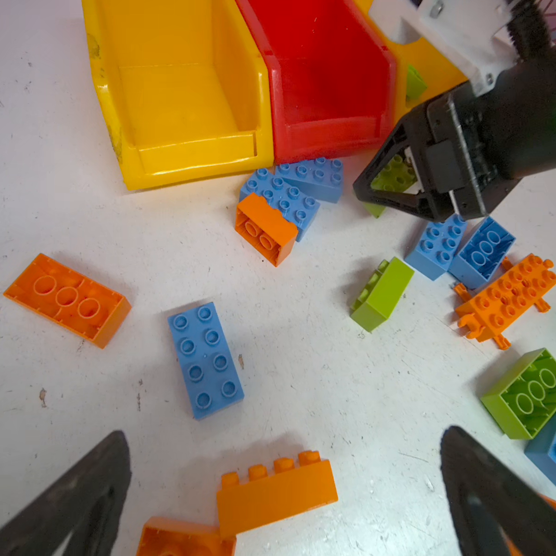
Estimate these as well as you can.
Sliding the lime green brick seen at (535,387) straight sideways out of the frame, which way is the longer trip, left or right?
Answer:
left
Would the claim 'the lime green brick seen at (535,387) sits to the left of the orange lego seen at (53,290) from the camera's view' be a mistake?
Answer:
yes
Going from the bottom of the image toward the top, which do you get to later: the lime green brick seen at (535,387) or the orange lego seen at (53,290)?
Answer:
the orange lego
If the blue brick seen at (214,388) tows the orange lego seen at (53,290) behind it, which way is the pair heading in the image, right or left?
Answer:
right
